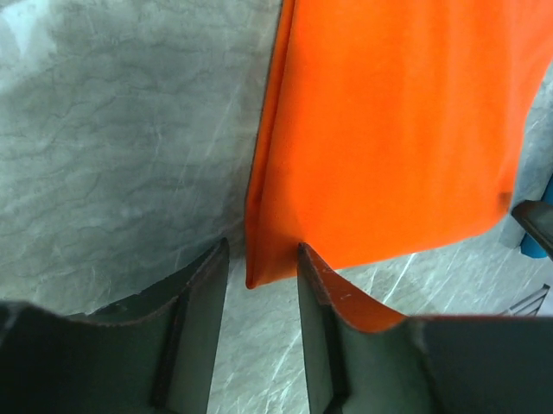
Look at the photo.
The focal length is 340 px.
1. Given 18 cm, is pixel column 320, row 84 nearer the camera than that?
yes
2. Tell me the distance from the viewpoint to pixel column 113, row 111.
roughly 10.7 cm
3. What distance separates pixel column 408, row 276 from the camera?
roughly 26.9 cm
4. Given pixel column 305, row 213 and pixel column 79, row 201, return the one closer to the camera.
pixel column 79, row 201
